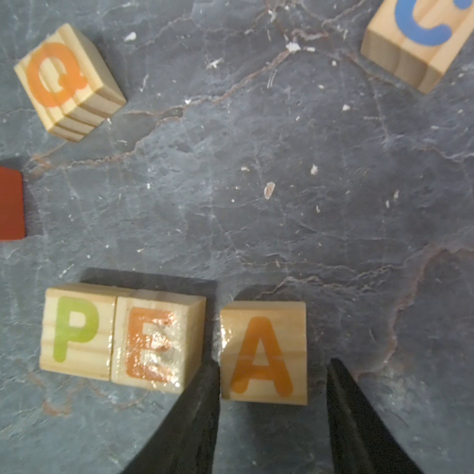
The distance from the gripper fingertips to the block at pixel (263, 328) is what? Tell me briefly.
The block at pixel (263, 328) is located 0.8 in from the end effector's fingertips.
